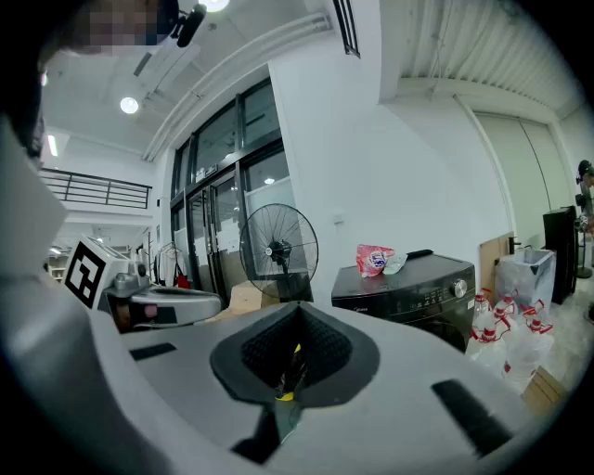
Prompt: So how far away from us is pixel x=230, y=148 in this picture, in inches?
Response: approximately 91.5 in

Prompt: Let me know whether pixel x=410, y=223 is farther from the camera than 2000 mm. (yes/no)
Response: no

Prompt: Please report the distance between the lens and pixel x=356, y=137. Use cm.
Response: approximately 115.5 cm

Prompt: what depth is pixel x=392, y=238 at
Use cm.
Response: approximately 105.6 cm

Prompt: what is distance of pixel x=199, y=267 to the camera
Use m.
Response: approximately 2.407 m

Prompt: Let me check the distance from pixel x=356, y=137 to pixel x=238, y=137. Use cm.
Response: approximately 214.1 cm

